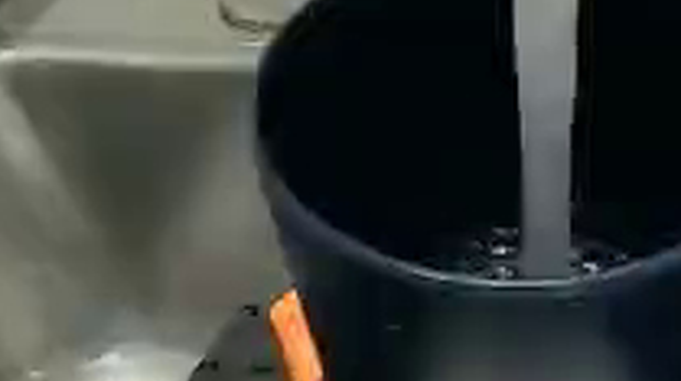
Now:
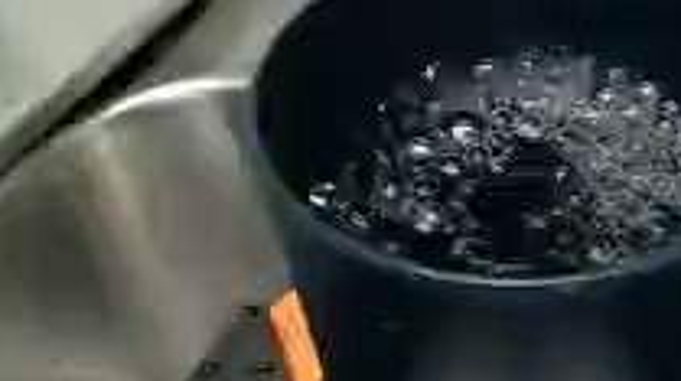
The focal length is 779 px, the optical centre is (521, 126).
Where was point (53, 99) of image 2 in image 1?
out of view
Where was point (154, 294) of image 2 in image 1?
out of view
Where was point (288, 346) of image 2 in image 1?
on the gripper
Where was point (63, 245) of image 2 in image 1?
out of view
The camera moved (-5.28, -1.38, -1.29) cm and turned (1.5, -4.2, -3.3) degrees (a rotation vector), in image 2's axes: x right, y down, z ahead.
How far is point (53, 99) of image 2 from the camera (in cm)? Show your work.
Same point in image 1: out of view, so can't triangulate
Depth by eye ≈ 32.3 cm
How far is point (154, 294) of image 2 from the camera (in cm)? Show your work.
Same point in image 1: out of view, so can't triangulate
Depth by eye ≈ 39.0 cm
